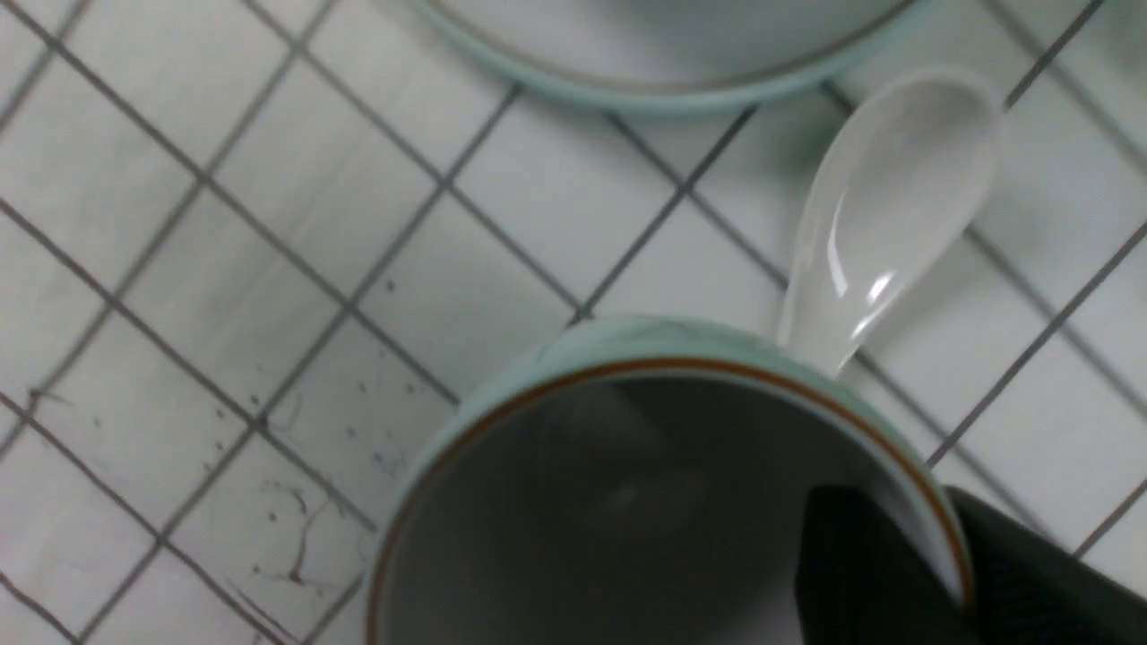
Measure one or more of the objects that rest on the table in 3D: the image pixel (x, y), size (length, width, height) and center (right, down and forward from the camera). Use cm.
white ceramic spoon: [903, 177]; [7.2, 3.9, 3.1]; [7.3, -2.3, 19.7] cm

